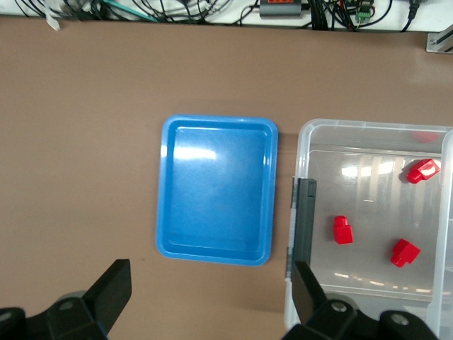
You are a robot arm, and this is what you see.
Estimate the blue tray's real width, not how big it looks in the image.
26.3 cm wide.
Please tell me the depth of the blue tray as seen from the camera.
It's roughly 64.5 cm from the lens.
